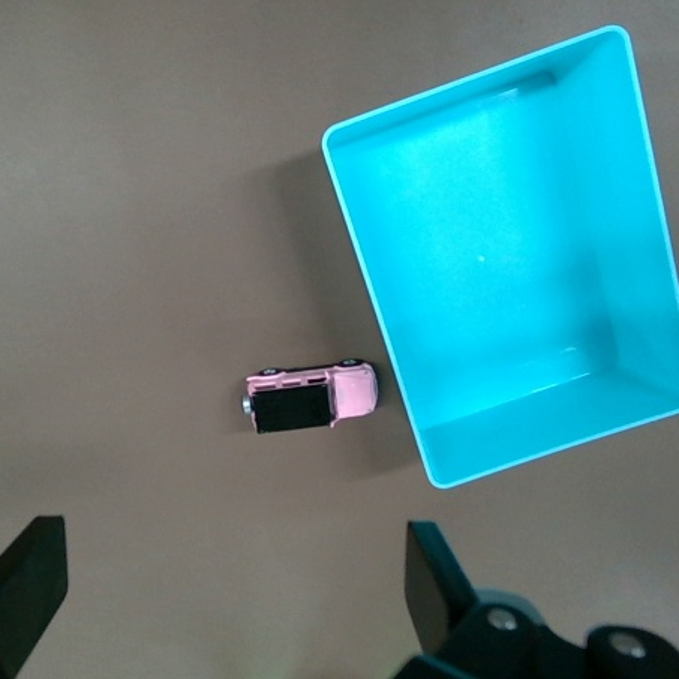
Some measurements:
Question: Is the 0.04 m opening of the gripper too small for the pink jeep toy?
Options: No | Yes
Answer: Yes

Question: In the picture, is the turquoise bin located at (501, 198) further left or further right than the pink jeep toy?
Options: right | left
Answer: right

Question: which way does the turquoise bin located at (501, 198) move in the image to get to the pink jeep toy, up or down?
Options: down | up
Answer: down

